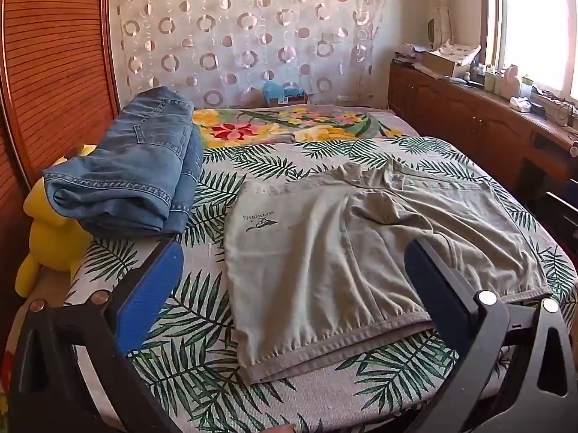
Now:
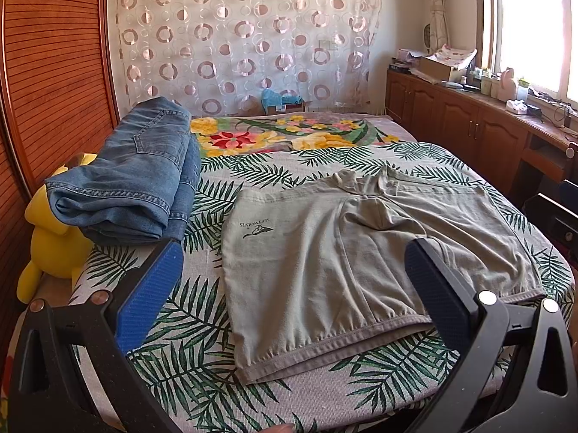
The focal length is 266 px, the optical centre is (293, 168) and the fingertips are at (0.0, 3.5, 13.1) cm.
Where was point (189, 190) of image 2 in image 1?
[191, 182]
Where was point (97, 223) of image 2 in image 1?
[96, 216]
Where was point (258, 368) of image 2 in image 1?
[262, 367]
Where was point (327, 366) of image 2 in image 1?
[333, 365]
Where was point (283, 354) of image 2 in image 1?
[288, 353]
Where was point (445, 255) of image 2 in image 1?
[452, 251]
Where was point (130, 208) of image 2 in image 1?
[130, 199]
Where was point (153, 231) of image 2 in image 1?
[154, 223]
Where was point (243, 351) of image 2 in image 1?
[246, 349]
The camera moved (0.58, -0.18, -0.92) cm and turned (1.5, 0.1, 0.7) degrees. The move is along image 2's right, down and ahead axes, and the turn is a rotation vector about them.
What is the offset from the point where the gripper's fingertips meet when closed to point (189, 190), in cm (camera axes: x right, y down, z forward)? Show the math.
Match in image 1: (191, 182)
Lens distortion: small
With the camera's turn undone = (191, 182) rotated by (-1.5, -0.1, -0.7) degrees = (191, 190)
Shift in x = 191 − 189 = 2 px, too small to triangulate
Estimated depth ≈ 35.3 cm
Right of the camera ≈ -14.6 cm
Down from the camera ≈ 3.1 cm
Offset = (right, down, depth) − fingertips = (-14.6, 3.1, 35.3) − (0.0, 3.5, 13.1) = (-14.6, -0.4, 22.2) cm
If I closed now, would that point be between the fingertips? no
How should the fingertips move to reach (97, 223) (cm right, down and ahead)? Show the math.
Match in image 1: (96, 216)
Lens distortion: too large to triangulate
Estimated depth ≈ 24.0 cm
Right of the camera ≈ -22.5 cm
Down from the camera ≈ 6.3 cm
Offset = (right, down, depth) − fingertips = (-22.5, 6.3, 24.0) − (0.0, 3.5, 13.1) = (-22.5, 2.8, 10.9) cm
If I closed now, would that point be between the fingertips? no
